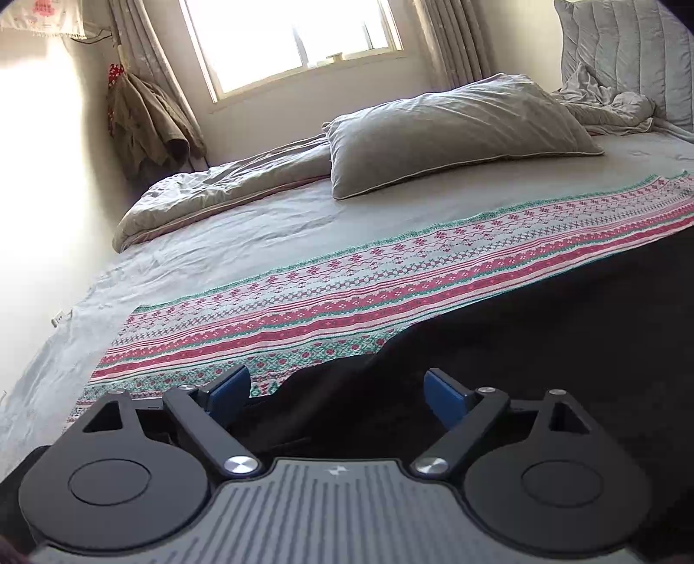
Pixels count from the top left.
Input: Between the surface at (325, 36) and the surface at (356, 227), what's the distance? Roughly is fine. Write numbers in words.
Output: Two hundred six centimetres
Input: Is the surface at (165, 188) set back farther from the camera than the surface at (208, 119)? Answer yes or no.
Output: No
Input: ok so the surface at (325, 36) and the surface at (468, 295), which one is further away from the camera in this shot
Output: The surface at (325, 36)
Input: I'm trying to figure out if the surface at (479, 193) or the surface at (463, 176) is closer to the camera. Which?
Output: The surface at (479, 193)
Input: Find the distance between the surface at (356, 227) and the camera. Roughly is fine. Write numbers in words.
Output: Forty-nine centimetres
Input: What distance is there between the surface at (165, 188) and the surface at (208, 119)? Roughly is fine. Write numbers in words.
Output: One hundred fifteen centimetres
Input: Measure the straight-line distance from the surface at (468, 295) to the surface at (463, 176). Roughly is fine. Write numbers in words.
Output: Thirty-eight centimetres
